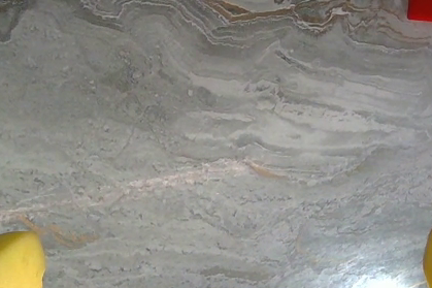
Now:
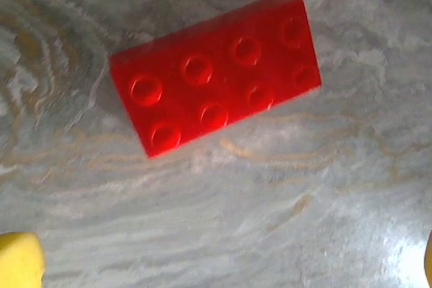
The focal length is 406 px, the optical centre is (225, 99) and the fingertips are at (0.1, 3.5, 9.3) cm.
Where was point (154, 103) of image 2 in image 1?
out of view
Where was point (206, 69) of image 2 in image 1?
out of view
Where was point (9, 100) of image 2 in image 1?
out of view
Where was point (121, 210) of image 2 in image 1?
[379, 68]
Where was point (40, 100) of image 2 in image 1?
out of view
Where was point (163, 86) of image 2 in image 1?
out of view
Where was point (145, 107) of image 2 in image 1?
out of view
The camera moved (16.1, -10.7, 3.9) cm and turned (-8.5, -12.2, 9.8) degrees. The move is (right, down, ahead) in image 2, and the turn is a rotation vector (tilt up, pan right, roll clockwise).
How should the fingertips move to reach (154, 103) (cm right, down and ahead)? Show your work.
Same point in image 1: out of view, so can't triangulate
Estimated depth ≈ 12.0 cm
Right of the camera = (x − centre x) × depth ÷ focal length = (154 − 225) × 12.0 ÷ 406 = -2.1 cm
Down from the camera = (y − centre y) × depth ÷ focal length = (103 − 99) × 12.0 ÷ 406 = 0.1 cm
From the fingertips = (right, down, depth) − fingertips = (-2.1, 0.1, 12.0) − (0.1, 3.5, 9.3) = (-2.2, -3.4, 2.7) cm
Between the fingers? no
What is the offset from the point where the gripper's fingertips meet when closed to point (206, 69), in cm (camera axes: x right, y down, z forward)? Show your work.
Same point in image 1: out of view, so can't triangulate
Estimated depth ≈ 12.0 cm
Right of the camera = (x − centre x) × depth ÷ focal length = (206 − 225) × 12.0 ÷ 406 = -0.6 cm
Down from the camera = (y − centre y) × depth ÷ focal length = (69 − 99) × 12.0 ÷ 406 = -0.9 cm
From the fingertips = (right, down, depth) − fingertips = (-0.6, -0.9, 12.0) − (0.1, 3.5, 9.3) = (-0.7, -4.4, 2.7) cm
Between the fingers? no
